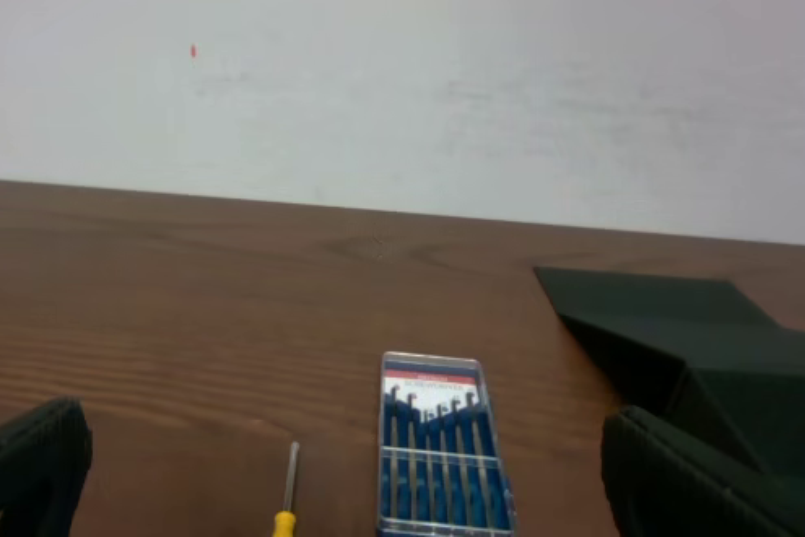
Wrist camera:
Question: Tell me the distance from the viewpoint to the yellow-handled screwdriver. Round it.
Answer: about 28cm

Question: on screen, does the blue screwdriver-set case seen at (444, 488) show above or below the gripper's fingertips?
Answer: below

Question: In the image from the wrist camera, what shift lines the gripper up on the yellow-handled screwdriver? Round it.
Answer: left by 3cm, down by 18cm

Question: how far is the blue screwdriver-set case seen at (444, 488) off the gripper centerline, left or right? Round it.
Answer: right by 5cm

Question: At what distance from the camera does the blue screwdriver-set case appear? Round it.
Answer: about 28cm

